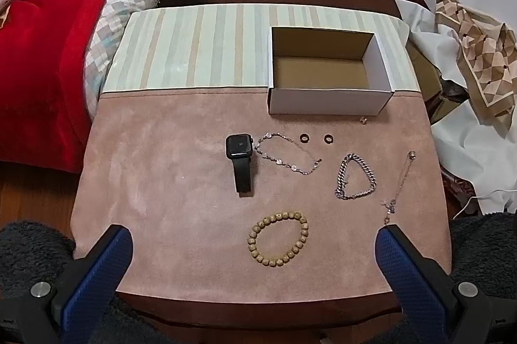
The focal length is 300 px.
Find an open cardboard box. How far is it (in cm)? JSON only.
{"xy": [326, 96], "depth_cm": 40.3}
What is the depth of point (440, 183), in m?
0.399
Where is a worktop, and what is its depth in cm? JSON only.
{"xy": [164, 179], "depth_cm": 40.7}
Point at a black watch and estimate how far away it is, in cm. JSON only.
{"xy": [240, 160], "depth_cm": 37.3}
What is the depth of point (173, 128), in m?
0.440
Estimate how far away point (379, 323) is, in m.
0.709
